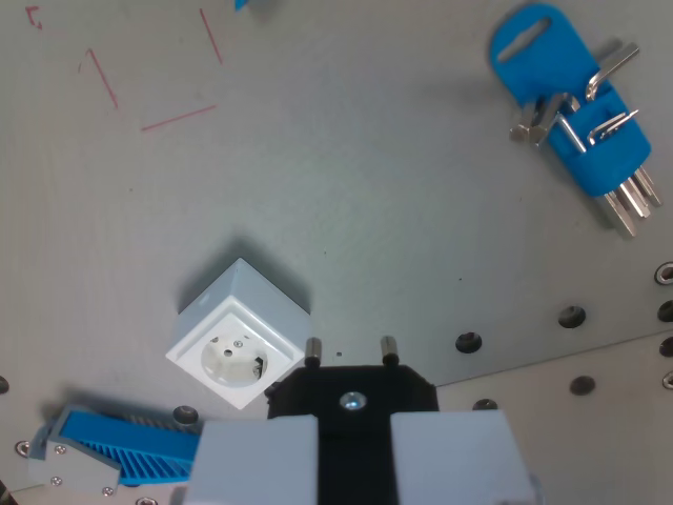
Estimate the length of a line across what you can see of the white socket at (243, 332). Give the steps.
Actual size ~ 7.3 cm
Opposite edges: (202, 382), (279, 290)
Size in pixels = sqrt((279 - 202)**2 + (382 - 290)**2) = 120 px
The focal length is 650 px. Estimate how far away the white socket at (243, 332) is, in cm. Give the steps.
Depth = focal length * actual size / size in pixels = 650 * 7.3 / 120 = 39.5 cm
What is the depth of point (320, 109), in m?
0.36
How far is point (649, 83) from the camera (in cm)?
35.8
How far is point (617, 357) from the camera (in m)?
0.45
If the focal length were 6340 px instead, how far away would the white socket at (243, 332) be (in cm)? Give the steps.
Depth = focal length * actual size / size in pixels = 6340 * 7.3 / 120 = 385.7 cm
